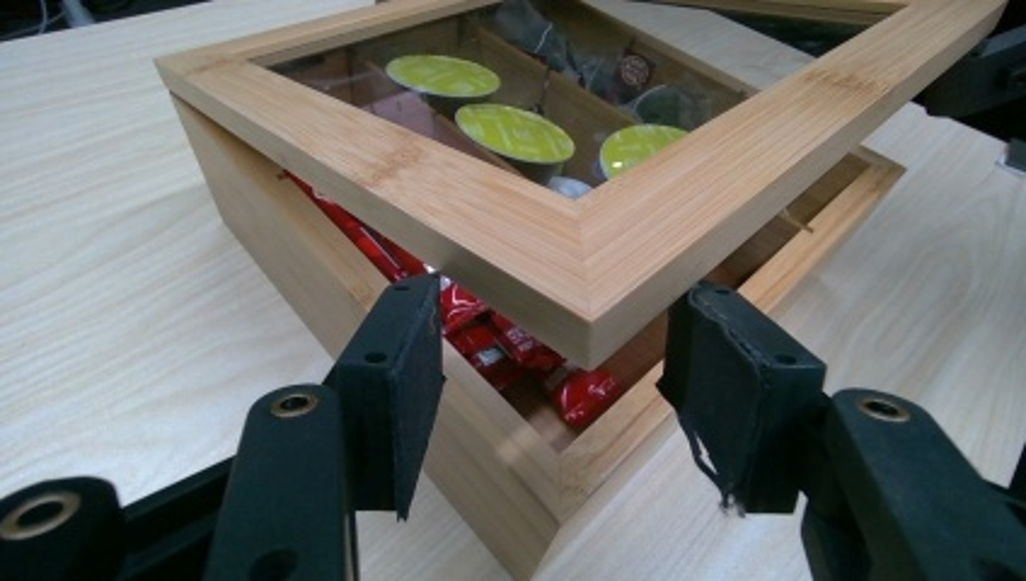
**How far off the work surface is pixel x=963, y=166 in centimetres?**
0.0

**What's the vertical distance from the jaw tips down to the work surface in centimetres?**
10.9

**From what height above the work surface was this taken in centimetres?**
19.9

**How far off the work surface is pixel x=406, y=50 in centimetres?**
7.4

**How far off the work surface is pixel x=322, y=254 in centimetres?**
7.5

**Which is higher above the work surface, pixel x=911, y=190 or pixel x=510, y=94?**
pixel x=510, y=94

